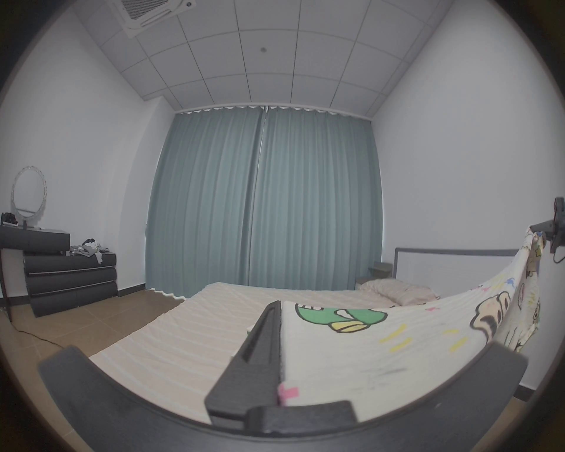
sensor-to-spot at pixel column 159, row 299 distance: 1.5 meters.
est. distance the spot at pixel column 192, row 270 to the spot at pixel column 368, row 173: 2.7 meters.
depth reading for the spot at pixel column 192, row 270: 1.7 meters.
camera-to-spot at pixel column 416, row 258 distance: 1.2 meters.
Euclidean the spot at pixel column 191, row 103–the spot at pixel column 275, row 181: 2.0 meters.
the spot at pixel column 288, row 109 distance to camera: 2.0 meters.
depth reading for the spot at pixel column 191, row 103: 1.8 meters.
